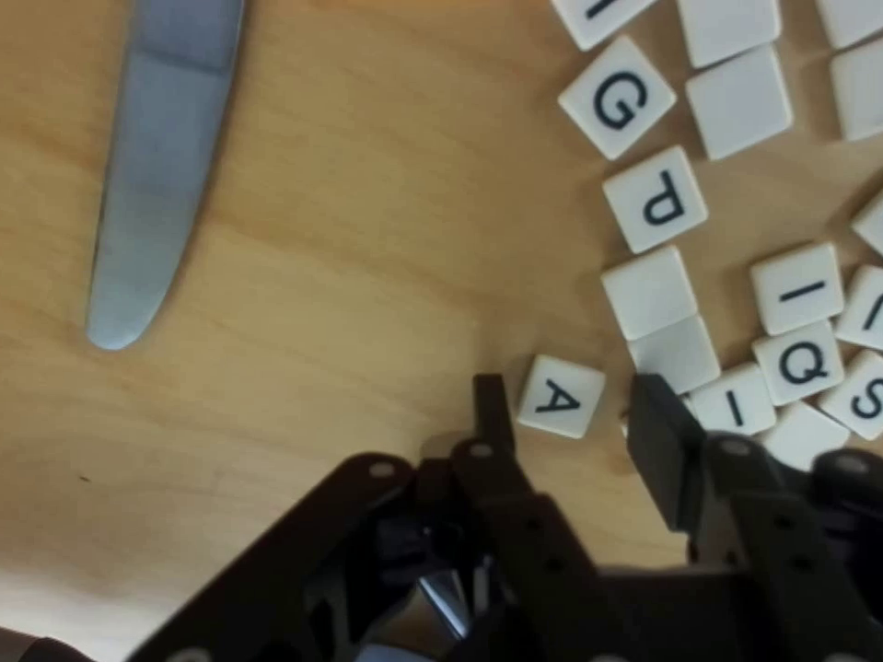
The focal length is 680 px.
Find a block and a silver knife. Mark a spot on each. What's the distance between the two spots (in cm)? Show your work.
Block: at (619, 95), depth ≈ 14.3 cm
Silver knife: at (185, 30), depth ≈ 14.0 cm
Gap in the image plane ≈ 9.2 cm
Depth gap = 14.3 - 14.0 = 0.3 cm
Straight-line distance = √(gap in the image plane² + depth gap²) = √(9.2² + 0.3²) = 9.2 cm
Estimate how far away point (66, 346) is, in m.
0.171
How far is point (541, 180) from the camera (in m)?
0.154
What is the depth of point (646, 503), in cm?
18.4
